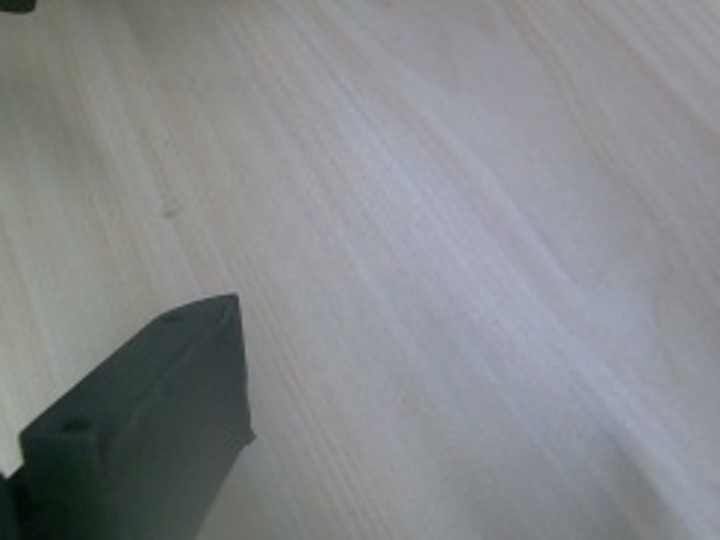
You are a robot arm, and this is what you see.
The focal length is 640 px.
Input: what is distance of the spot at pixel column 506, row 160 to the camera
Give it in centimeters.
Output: ~17.6 centimeters.
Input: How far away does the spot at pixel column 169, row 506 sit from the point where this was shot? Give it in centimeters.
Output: ~7.4 centimeters.
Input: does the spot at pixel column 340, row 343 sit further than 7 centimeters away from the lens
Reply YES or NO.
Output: YES.
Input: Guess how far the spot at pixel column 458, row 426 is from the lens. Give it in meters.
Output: ~0.146 meters.
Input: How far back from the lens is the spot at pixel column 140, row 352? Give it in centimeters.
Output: ~7.9 centimeters.
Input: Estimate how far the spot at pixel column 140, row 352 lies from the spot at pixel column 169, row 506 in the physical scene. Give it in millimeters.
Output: ~18 millimeters.
